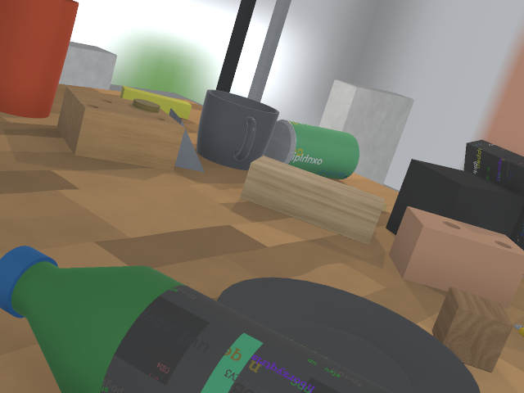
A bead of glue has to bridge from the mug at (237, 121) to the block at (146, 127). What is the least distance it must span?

6.0 cm

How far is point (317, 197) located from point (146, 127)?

18.7 cm

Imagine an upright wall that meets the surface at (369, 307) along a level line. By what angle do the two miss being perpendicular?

20 deg

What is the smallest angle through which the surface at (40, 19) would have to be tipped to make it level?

88 deg

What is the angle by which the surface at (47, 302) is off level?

66 deg

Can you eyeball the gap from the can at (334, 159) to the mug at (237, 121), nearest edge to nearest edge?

1.3 cm

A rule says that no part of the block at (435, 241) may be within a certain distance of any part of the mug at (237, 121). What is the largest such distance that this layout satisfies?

20.1 cm

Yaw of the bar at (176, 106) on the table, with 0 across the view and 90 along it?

19 deg

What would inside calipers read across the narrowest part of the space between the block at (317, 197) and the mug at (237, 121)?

3.6 cm

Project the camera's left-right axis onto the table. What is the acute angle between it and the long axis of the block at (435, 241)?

1 deg

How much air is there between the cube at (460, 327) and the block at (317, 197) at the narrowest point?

17.0 cm

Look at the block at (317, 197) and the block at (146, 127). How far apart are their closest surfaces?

8.0 cm

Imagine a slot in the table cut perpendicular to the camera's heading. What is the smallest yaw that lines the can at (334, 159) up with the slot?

33 deg

